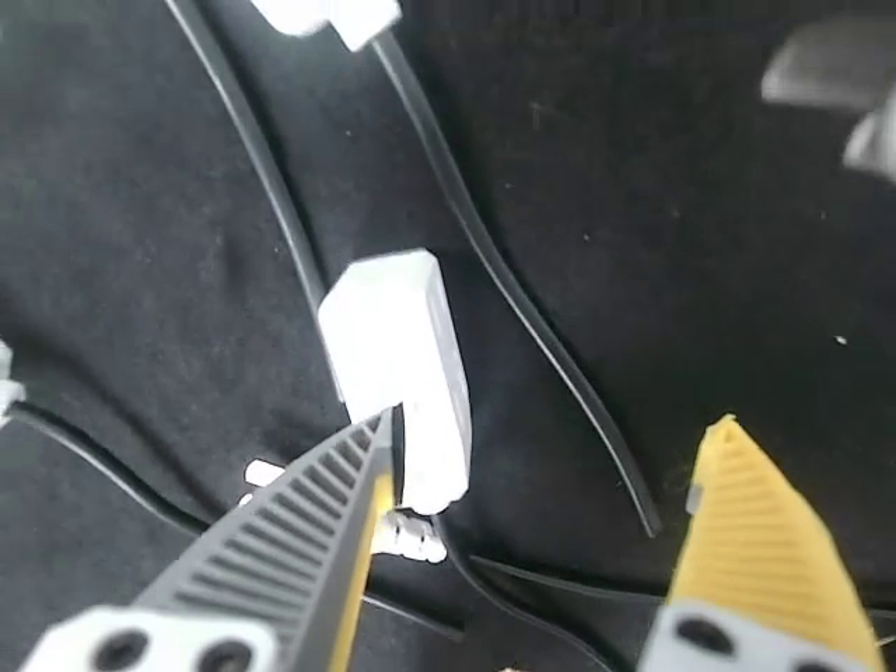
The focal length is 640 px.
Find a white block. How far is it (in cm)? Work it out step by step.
Location: (399, 364)
Edge pixels: (370, 258), (430, 514)
Size in pixels = √((430 − 370)² + (514 − 258)²) = 263 px
True size ≈ 5.6 cm
Distance = focal length × true size ÷ size in pixels = 640 × 5.6 ÷ 263 = 13.6 cm
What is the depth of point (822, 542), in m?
0.083
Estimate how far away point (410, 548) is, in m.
0.169
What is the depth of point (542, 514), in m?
0.167
